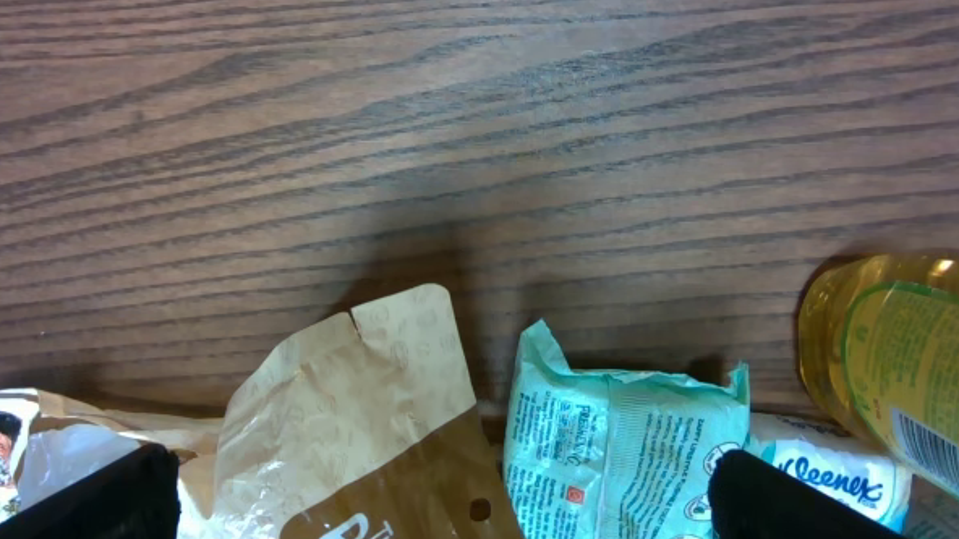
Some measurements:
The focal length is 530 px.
Identify whether the teal packet at (627, 455) is left or right of the gripper in the image. -> right
How far should you strafe to line up with the yellow bottle at (903, 358) (cm)? -> 11.4 right
how much to nudge the hand left or right for the brown bag at (384, 447)
(Unit: cm) -> 2.1 left
What depth would a depth sensor at the camera report for the teal packet at (627, 455) (cm)? Number only. -> 15.7
